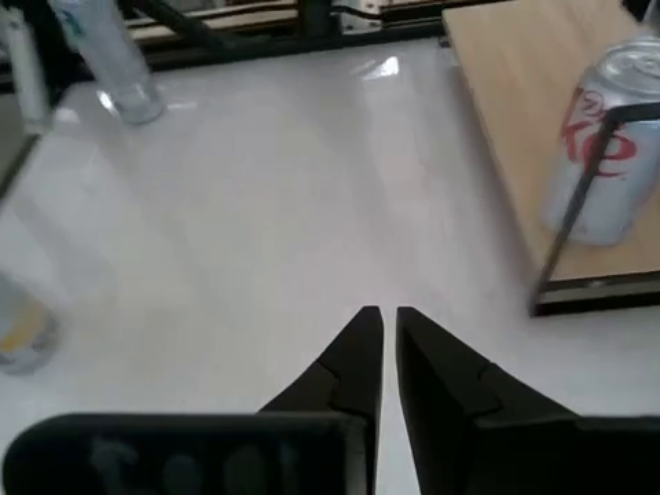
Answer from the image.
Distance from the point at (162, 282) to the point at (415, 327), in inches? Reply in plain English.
The estimated distance from the point at (162, 282) to the point at (415, 327) is 14.0 inches.
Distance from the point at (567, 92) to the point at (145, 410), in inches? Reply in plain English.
The estimated distance from the point at (567, 92) to the point at (145, 410) is 18.3 inches.
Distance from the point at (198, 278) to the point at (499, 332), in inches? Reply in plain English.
The estimated distance from the point at (198, 278) to the point at (499, 332) is 10.2 inches.
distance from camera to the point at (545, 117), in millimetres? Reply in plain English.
From the viewpoint of this photo, the point at (545, 117) is 404 millimetres away.
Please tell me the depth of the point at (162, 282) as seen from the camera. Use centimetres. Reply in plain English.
The depth of the point at (162, 282) is 40.4 centimetres.
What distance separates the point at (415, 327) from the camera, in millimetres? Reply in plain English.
Measured from the camera, the point at (415, 327) is 90 millimetres away.
